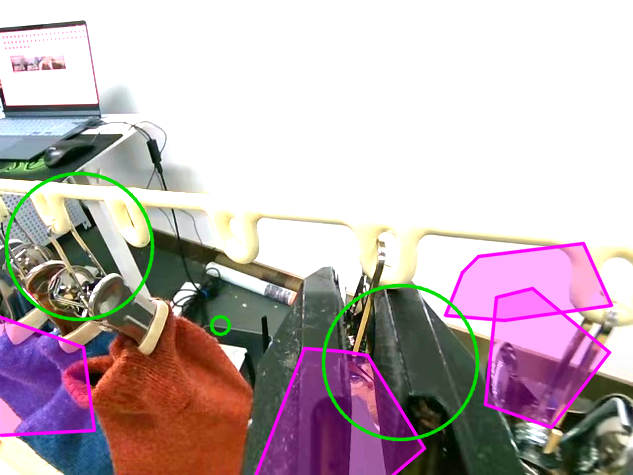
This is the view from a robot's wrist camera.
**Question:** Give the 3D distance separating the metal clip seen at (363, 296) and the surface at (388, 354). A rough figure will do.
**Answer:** 0.02 meters

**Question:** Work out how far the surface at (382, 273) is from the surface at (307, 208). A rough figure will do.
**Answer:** 0.02 meters

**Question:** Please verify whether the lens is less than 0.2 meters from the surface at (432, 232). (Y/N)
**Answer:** Y

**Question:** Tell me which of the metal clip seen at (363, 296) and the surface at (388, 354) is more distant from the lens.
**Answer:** the metal clip seen at (363, 296)

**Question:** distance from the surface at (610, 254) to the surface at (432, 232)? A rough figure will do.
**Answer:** 0.03 meters

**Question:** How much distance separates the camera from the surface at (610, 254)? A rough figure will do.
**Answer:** 0.07 meters

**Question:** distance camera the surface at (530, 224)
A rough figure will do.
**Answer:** 0.07 meters

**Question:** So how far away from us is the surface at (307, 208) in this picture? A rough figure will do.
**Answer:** 0.09 meters

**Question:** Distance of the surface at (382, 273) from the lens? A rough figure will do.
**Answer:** 0.08 meters

